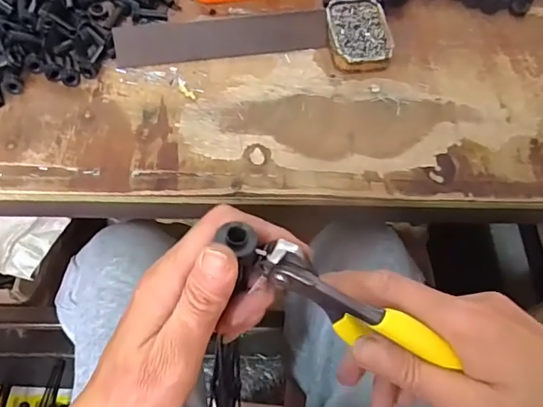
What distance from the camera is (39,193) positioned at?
42.1 centimetres

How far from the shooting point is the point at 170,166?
43.8cm

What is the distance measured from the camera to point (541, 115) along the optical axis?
1.570ft

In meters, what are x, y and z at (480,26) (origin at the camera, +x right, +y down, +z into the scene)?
(0.227, -0.192, 0.531)

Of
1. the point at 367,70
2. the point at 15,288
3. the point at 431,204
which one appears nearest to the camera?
the point at 431,204

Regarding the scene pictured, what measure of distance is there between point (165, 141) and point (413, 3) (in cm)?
32.1

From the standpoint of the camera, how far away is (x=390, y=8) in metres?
0.529

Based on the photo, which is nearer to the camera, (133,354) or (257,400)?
(133,354)

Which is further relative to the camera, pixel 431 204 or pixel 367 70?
pixel 367 70

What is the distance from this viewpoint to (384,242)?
1.663 feet

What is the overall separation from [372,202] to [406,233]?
756 millimetres

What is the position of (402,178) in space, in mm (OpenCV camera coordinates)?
(119, -23, 445)

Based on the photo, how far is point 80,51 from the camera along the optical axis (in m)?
0.465

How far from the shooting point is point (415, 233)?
1153 mm

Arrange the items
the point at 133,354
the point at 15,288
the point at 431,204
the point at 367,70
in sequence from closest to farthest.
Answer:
the point at 133,354, the point at 431,204, the point at 367,70, the point at 15,288

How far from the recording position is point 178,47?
0.489 meters

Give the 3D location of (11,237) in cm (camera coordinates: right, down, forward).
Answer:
(-45.0, 5.8, 82.1)

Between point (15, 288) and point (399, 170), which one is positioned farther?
point (15, 288)

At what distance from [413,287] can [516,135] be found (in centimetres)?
30.9

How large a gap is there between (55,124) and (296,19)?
0.858 feet

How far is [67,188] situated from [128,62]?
0.484ft

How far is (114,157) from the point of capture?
438mm

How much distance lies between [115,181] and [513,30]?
0.446 m
